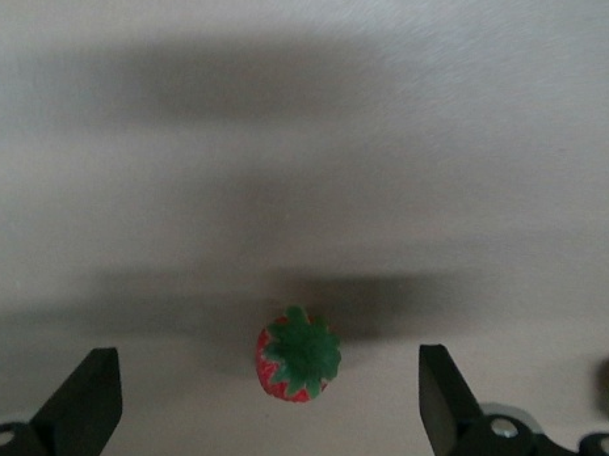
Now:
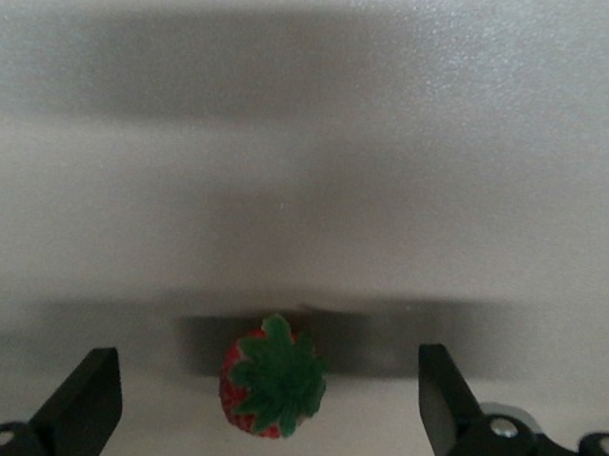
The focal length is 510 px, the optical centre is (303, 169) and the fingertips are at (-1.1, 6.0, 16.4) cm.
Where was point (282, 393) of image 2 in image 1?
[306, 363]
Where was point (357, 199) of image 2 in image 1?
[347, 193]
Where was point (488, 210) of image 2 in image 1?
[452, 199]
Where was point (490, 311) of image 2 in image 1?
[466, 280]
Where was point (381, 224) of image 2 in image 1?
[368, 216]
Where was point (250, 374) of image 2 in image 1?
[278, 350]
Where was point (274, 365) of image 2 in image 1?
[296, 342]
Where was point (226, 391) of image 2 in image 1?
[261, 367]
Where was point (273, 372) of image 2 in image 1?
[296, 347]
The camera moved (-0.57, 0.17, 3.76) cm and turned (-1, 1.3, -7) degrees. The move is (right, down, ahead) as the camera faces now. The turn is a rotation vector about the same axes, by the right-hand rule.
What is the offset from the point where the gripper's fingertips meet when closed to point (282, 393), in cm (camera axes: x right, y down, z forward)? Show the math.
Same point in image 1: (306, 363)
Lens distortion: small
Without the rotation = (306, 363) rotated by (1, -1.3, 7) degrees = (271, 351)
Parallax in y = 351 − 393 = -42 px
Pixels from centre = 351 − 169 = 182 px
Depth = (focal length × move down − pixels from centre × move ahead) ÷ parallax = (510 × 0.17 − 182 × 3.76) ÷ (-42) = (86.7 − 684.32) ÷ (-42) = -597.62 ÷ (-42) = 14.2 cm
Right of the camera = (x − centre x) × depth ÷ focal length = (282 − 303) × 14.2 ÷ 510 = -0.6 cm
Down from the camera = (y − centre y) × depth ÷ focal length = (393 − 169) × 14.2 ÷ 510 = 6.2 cm
Offset = (right, down, depth) − fingertips = (-0.6, 6.2, 14.2) − (-1.1, 6.0, 16.4) = (0.5, 0.2, -2.2) cm
If I closed now, would that point be between the fingertips? yes
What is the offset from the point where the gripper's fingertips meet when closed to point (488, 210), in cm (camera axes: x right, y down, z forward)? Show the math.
Same point in image 1: (452, 199)
Lens distortion: small
Without the rotation = (452, 199) rotated by (1, -1.3, 7) degrees = (435, 207)
Parallax in x = 435 − 488 = -53 px
Pixels from centre = 435 − 303 = 132 px
Depth = (focal length × move right − pixels from centre × move ahead) ÷ parallax = (510 × (-0.57) − 132 × 3.76) ÷ (-53) = (-290.7 − 496.32) ÷ (-53) = -787.02 ÷ (-53) = 14.8 cm
Right of the camera = (x − centre x) × depth ÷ focal length = (488 − 303) × 14.8 ÷ 510 = 5.4 cm
Down from the camera = (y − centre y) × depth ÷ focal length = (210 − 169) × 14.8 ÷ 510 = 1.2 cm
Offset = (right, down, depth) − fingertips = (5.4, 1.2, 14.8) − (-1.1, 6.0, 16.4) = (6.5, -4.8, -1.6) cm
If I closed now, would that point be between the fingertips? no
